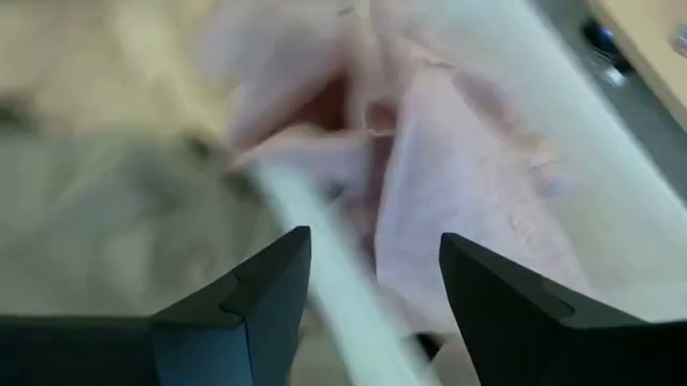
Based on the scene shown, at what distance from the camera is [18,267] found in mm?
322

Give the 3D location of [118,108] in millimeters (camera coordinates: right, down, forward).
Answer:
(-262, -99, 400)

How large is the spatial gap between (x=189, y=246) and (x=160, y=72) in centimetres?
22.5

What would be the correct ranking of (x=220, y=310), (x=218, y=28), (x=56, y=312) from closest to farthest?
(x=220, y=310) < (x=56, y=312) < (x=218, y=28)

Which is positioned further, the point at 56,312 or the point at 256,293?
the point at 56,312

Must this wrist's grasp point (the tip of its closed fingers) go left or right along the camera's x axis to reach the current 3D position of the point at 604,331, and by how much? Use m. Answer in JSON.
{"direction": "right", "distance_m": 0.026}

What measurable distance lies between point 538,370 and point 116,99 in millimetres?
477

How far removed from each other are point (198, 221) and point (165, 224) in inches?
1.29

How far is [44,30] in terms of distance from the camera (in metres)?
0.404

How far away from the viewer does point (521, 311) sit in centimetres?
6.6

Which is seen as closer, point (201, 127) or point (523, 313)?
point (523, 313)

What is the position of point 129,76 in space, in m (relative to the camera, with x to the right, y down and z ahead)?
(-0.260, -0.143, 0.417)

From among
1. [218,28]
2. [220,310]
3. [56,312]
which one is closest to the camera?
[220,310]

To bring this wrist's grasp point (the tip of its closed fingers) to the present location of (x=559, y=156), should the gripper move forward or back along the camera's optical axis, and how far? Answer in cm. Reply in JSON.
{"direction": "forward", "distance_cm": 26.3}

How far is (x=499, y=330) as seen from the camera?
0.075m

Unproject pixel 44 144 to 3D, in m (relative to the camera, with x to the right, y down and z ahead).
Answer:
(-0.317, -0.053, 0.364)

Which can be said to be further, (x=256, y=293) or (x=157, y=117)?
(x=157, y=117)

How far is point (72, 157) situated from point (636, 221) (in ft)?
1.898

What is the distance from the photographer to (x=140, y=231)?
36.4 centimetres

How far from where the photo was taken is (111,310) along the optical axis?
333mm

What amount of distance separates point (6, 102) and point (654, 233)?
2.183 ft

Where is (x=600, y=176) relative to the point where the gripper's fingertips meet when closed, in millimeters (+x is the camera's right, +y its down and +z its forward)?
(252, -37, 241)

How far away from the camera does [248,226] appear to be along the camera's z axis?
0.401m

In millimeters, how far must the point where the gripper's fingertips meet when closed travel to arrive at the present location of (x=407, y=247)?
229

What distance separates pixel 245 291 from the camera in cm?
6.7

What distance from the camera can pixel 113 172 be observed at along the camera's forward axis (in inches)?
14.75
